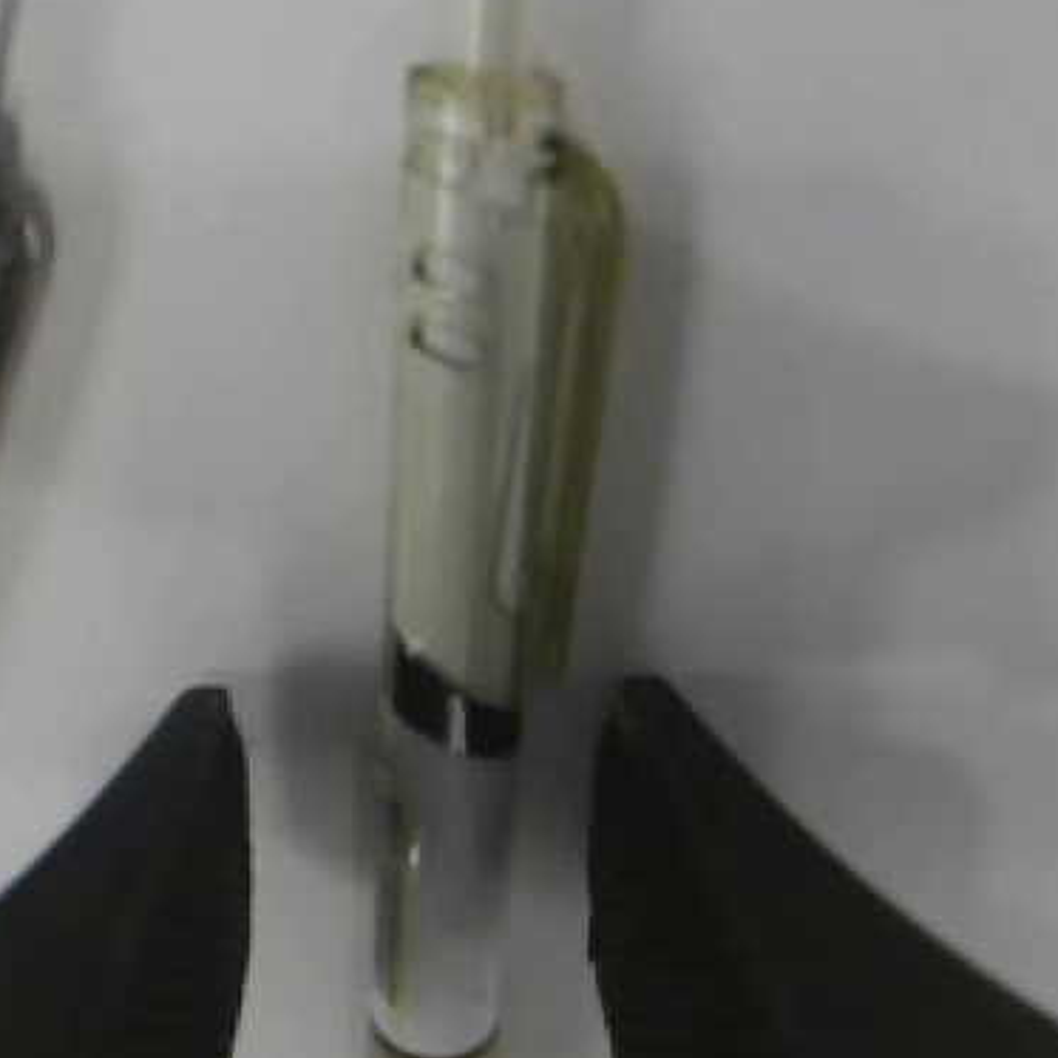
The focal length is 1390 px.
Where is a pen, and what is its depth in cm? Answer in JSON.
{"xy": [511, 208], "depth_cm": 9.6}
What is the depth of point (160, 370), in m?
0.112
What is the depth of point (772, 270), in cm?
10.2
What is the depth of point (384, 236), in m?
0.105
